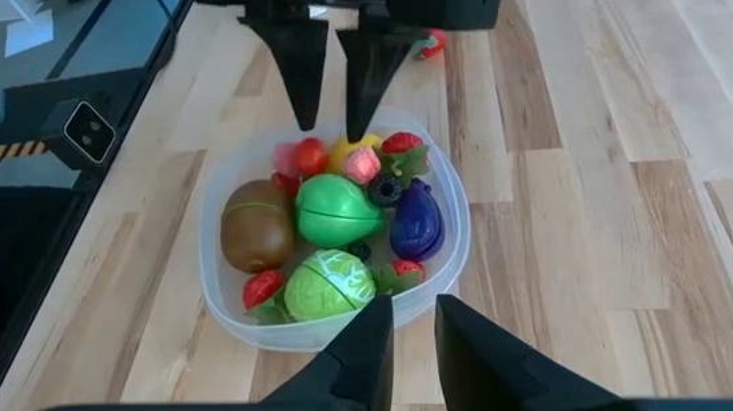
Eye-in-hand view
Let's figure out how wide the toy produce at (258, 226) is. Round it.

5 cm

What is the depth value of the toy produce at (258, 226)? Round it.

29 cm

